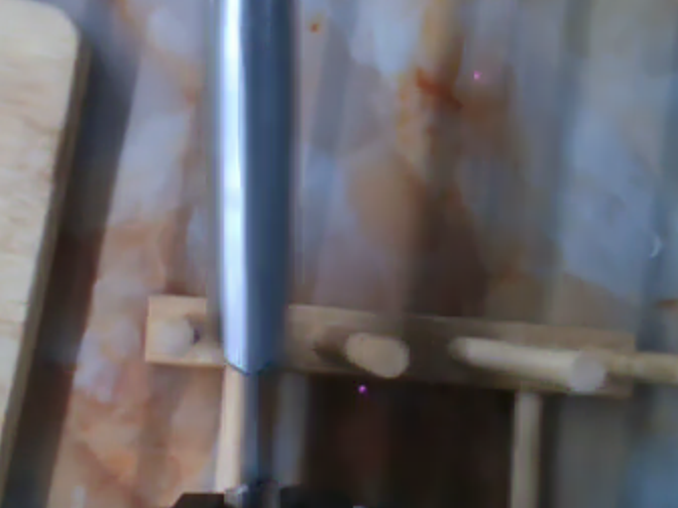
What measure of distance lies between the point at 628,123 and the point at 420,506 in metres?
0.146

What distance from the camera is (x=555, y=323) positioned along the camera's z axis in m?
0.309

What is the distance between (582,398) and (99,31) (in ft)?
0.653

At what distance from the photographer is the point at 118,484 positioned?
286mm

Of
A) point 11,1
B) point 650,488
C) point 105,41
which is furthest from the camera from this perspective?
point 650,488

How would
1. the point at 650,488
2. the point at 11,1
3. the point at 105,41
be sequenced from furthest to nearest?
1. the point at 650,488
2. the point at 105,41
3. the point at 11,1

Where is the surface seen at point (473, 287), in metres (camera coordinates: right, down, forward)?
(0.044, 0.011, 0.305)

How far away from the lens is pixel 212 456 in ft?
0.954

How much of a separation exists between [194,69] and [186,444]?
12.2 centimetres

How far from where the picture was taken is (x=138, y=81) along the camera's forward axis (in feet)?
0.959

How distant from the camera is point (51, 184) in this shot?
271 mm

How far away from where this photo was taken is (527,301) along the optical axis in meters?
0.308

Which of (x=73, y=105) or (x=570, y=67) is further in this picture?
(x=570, y=67)

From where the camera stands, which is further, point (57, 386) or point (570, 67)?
point (570, 67)

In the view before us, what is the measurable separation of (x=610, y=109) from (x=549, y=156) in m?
0.027

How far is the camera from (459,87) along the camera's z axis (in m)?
0.308

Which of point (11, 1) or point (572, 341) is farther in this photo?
point (572, 341)

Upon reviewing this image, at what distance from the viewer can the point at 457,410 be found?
30.3 centimetres

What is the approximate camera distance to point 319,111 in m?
0.301

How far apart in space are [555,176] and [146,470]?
0.166 metres

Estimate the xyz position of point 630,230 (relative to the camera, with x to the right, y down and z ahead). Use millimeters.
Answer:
(98, -8, 315)

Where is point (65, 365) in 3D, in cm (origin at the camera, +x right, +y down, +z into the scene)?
(-8.7, 3.6, 28.5)

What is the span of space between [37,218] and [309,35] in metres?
0.107
